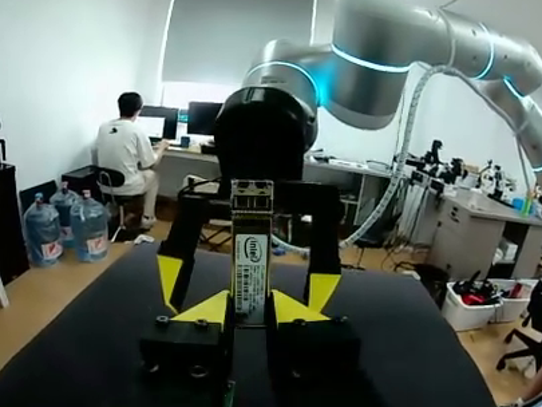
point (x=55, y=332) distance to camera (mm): 292
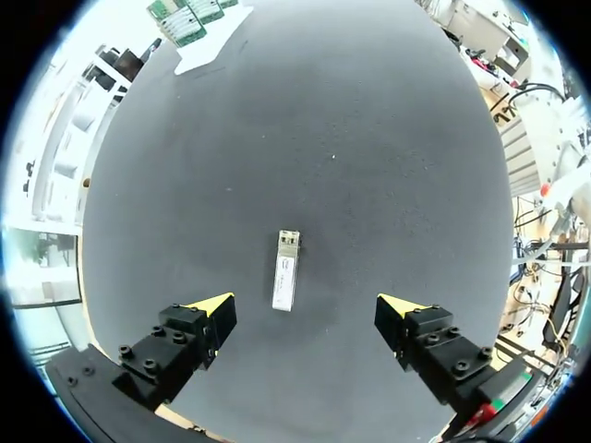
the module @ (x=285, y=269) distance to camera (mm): 128
